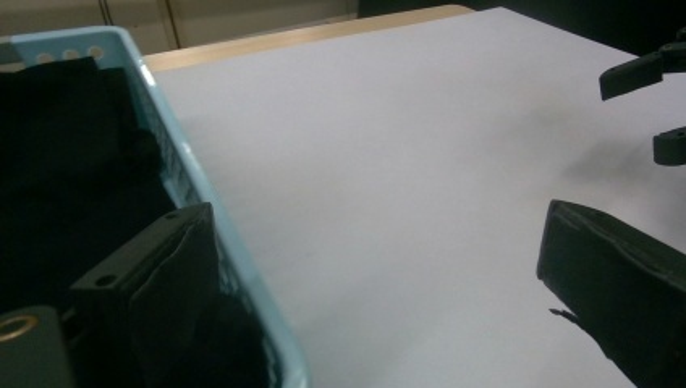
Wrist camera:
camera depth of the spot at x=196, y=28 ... 54.8 in.
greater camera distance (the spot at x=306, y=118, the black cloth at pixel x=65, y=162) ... The spot at x=306, y=118.
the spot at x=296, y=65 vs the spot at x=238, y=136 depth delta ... 4.3 in.
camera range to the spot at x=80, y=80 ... 9.3 in.
